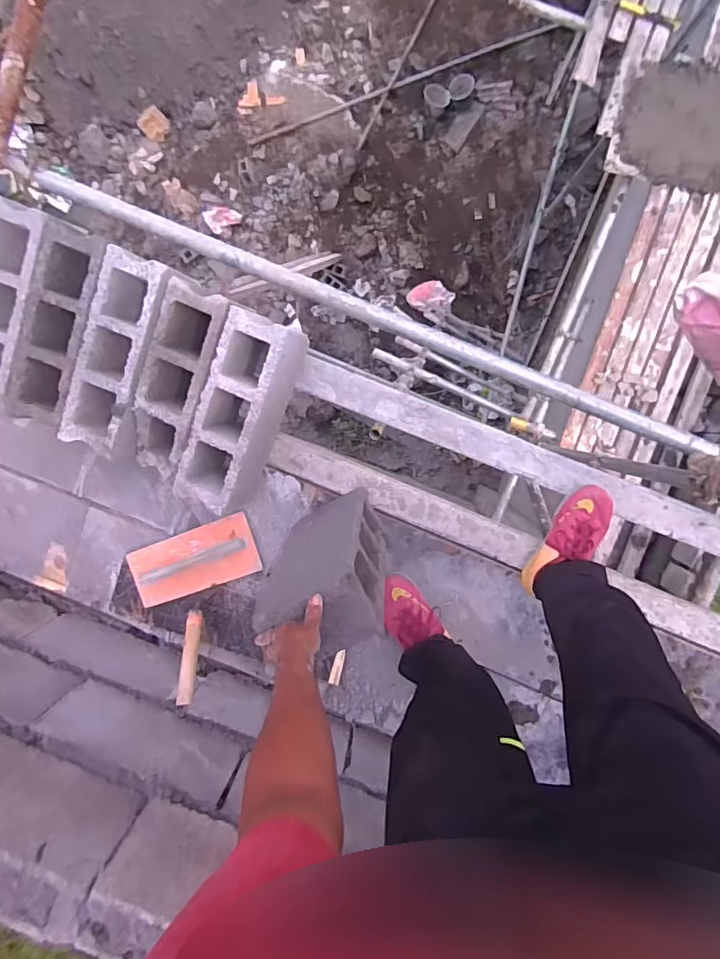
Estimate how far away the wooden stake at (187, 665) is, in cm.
117.7
